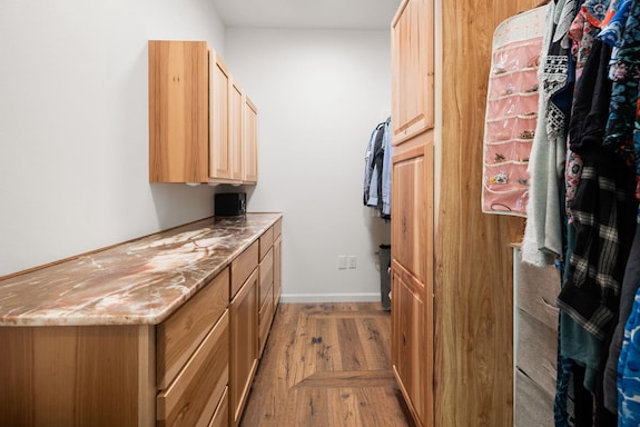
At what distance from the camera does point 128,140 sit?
162cm

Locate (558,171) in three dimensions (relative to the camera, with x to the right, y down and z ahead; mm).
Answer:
(596, -105, 802)

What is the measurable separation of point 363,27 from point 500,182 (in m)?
2.91

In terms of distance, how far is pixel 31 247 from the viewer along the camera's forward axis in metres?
1.10

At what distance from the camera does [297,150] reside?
3.43 m

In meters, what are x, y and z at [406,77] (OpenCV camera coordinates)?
(0.45, -0.71, 1.66)

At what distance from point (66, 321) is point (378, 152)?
2.57m

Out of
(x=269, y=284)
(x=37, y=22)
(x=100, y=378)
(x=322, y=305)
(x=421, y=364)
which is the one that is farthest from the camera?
(x=322, y=305)

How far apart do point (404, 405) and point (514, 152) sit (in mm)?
1491

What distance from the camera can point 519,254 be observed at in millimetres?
1217

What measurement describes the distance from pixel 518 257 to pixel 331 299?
2.46 metres

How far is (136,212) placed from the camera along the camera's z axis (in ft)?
5.59

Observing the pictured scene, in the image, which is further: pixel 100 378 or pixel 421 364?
pixel 421 364

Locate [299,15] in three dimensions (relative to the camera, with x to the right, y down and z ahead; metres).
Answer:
(-0.19, -1.93, 3.10)

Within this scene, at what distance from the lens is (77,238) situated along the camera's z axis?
1.30 m

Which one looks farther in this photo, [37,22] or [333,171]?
[333,171]

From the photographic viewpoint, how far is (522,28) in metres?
1.02

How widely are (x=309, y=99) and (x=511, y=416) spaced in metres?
3.04

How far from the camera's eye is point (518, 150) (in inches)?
40.0

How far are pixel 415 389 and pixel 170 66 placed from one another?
209 centimetres

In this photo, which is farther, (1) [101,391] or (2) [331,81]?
(2) [331,81]

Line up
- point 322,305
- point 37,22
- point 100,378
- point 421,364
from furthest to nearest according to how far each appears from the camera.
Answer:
point 322,305
point 421,364
point 37,22
point 100,378

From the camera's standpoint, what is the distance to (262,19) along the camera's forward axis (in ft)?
10.5
